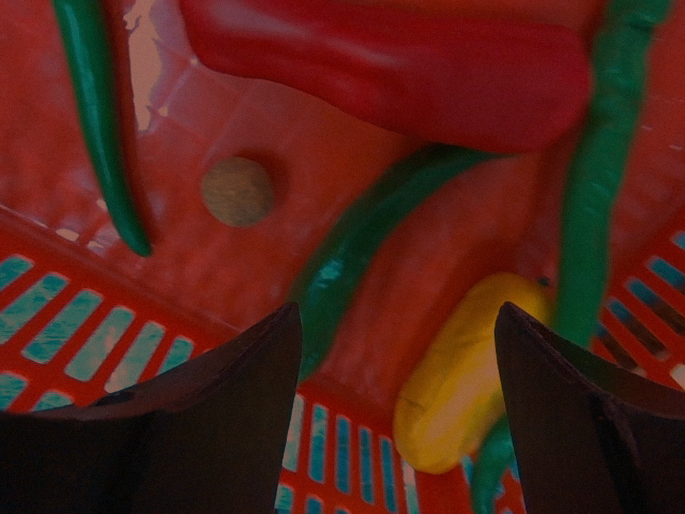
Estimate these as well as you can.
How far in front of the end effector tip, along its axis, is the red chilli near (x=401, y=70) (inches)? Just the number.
2.3
